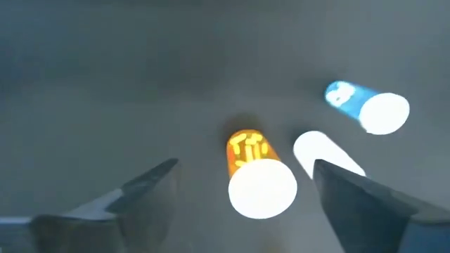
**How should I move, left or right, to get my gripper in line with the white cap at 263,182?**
right

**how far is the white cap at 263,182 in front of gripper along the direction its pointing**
around 3.5 cm

